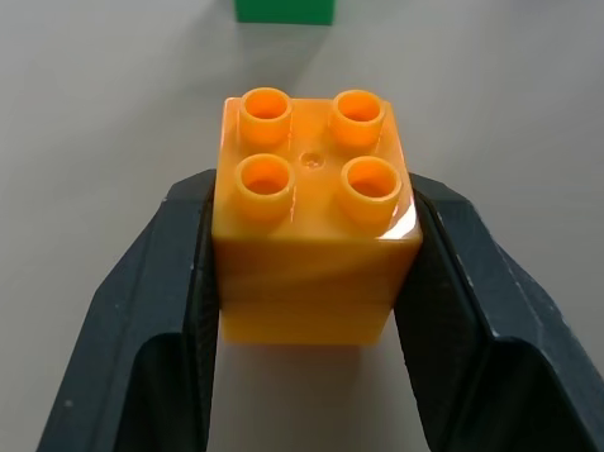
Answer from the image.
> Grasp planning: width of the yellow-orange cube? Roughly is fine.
roughly 30 mm
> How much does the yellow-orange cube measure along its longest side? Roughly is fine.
roughly 43 mm
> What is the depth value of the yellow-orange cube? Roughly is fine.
roughly 73 mm
